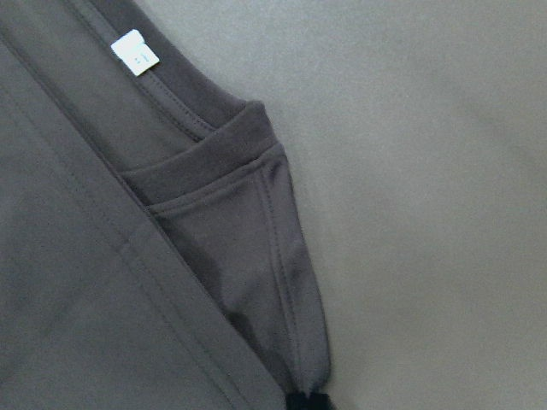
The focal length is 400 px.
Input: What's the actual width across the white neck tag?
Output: ~1.3 centimeters
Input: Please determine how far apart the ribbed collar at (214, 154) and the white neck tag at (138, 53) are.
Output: ~5.6 centimeters
